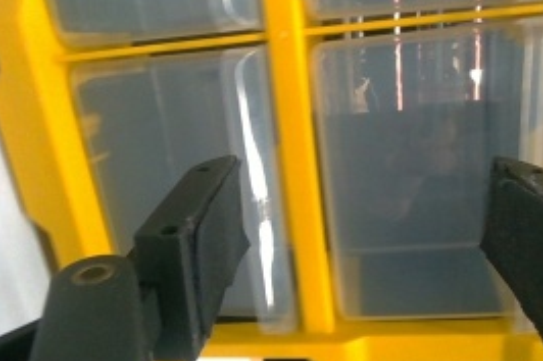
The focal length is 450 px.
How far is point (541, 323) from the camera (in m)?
0.083
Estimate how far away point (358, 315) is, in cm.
18.4
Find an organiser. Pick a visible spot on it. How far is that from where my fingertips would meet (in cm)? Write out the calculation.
Where the fingertips would meet: pixel (362, 203), depth ≈ 11.2 cm
Organiser: pixel (435, 96), depth ≈ 15.6 cm
Ahead = object depth − fingertip depth = 15.6 − 11.2 = 4.4 cm
Right of the fingertips ≈ 2.9 cm
Down from the fingertips ≈ -3.5 cm
Straight-line distance = √(ahead² + right² + down²) = √(4.4² + 2.9² + (-3.5)²) = 6.3 cm
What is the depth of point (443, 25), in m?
0.149
